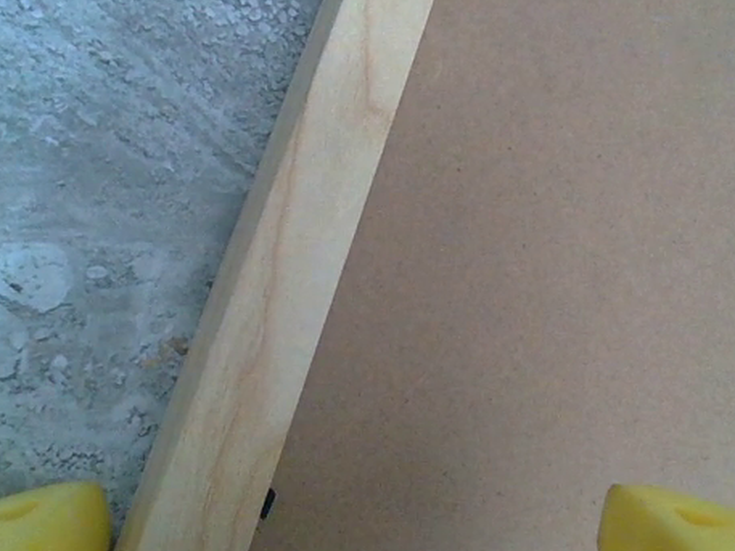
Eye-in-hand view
In this photo, of the spot at (708, 424) and the spot at (333, 135), the more distant one is the spot at (708, 424).
Comparing the spot at (200, 352) with the spot at (430, 297), the nearer to the camera is the spot at (200, 352).
Along the camera's viewing axis, the spot at (174, 37) is 10.3 centimetres out.
